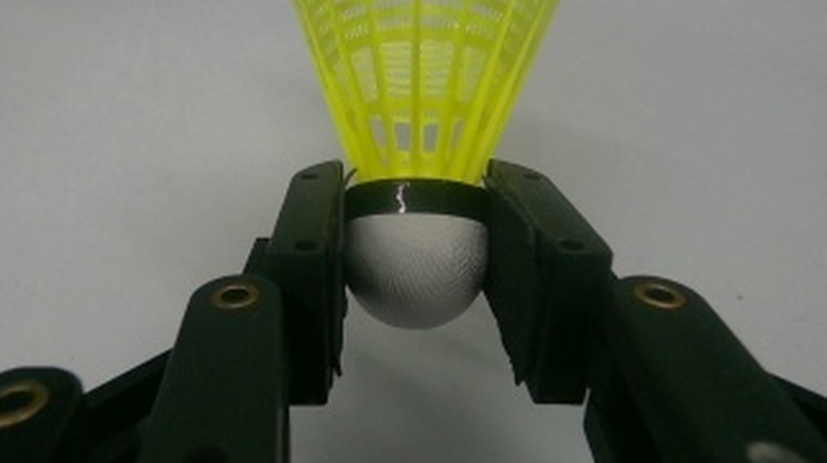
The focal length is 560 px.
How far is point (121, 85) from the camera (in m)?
0.20
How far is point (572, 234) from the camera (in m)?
0.08
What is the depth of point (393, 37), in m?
0.10
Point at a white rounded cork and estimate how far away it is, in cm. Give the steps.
Pixel: (413, 272)
Edge pixels: (417, 213), (417, 328)
Apparent span = 328 − 213 = 115 px
Real span ≈ 2.0 cm
Distance = focal length × real span ÷ apparent span = 560 × 2.0 ÷ 115 = 9.7 cm
